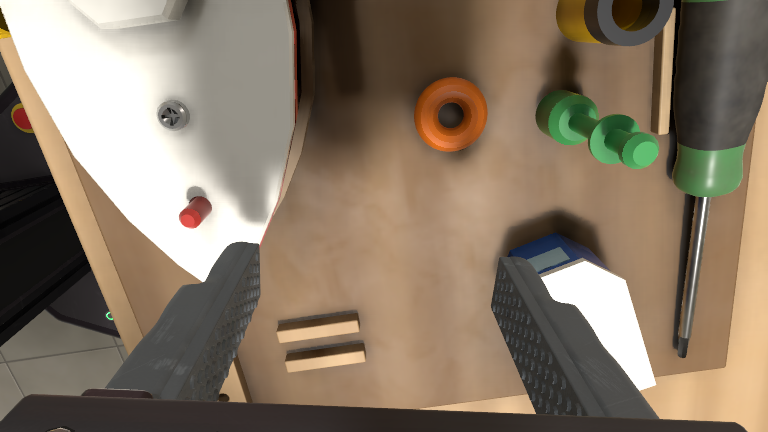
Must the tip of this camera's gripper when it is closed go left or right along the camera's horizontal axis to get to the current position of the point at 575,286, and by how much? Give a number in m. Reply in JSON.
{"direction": "right", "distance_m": 0.089}

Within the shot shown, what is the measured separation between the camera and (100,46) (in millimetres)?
167

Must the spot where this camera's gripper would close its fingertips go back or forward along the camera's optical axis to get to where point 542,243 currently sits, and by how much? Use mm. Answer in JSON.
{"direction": "forward", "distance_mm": 84}

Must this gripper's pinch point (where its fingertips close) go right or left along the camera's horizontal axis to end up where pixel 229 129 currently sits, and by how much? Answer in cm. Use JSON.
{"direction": "left", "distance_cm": 5.5}

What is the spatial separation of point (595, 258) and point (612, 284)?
2.3 cm

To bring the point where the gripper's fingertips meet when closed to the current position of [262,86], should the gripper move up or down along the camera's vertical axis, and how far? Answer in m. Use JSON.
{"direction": "up", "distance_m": 0.067}

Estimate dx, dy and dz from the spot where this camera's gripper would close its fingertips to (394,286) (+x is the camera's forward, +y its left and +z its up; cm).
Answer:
(9.8, -0.7, -1.8)

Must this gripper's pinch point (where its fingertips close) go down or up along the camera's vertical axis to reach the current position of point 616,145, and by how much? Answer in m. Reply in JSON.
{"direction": "up", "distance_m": 0.044}

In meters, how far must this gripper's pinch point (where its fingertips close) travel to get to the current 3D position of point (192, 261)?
0.084

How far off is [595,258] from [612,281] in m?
0.023

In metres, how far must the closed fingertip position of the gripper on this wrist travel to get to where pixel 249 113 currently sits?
0.076

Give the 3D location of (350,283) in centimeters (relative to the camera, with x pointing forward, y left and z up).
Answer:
(26.0, 1.8, -3.6)

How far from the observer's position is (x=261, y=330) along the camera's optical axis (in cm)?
26.9

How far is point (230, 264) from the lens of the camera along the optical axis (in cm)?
14.0

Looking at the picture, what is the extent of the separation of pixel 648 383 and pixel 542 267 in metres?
0.083

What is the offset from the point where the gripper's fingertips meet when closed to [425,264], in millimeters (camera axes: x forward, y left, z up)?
(93, -24, -6)

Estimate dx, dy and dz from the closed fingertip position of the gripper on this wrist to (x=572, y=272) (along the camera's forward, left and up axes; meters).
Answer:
(0.054, -0.086, -0.005)

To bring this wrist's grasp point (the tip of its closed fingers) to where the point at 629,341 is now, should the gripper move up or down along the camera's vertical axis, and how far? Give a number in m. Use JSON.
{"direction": "down", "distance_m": 0.040}

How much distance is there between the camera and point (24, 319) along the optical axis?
683 mm

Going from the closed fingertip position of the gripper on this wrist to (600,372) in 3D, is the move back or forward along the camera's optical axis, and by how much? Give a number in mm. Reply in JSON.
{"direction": "back", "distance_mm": 57}
